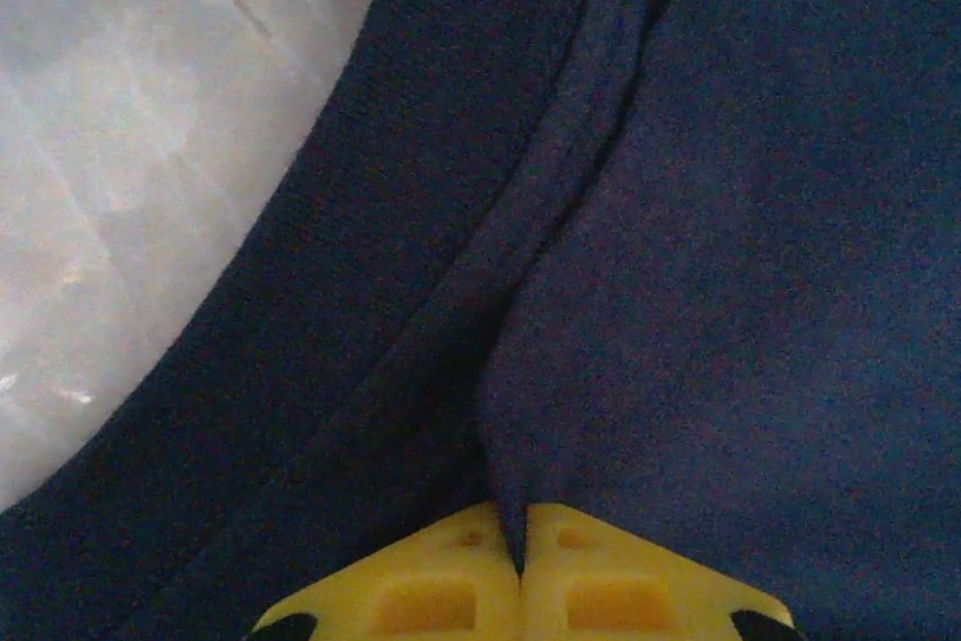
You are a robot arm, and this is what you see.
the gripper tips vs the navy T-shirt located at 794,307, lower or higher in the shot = lower
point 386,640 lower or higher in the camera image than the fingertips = lower
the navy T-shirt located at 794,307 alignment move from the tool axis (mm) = 41 to the right and 28 up
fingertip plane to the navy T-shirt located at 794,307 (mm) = 18
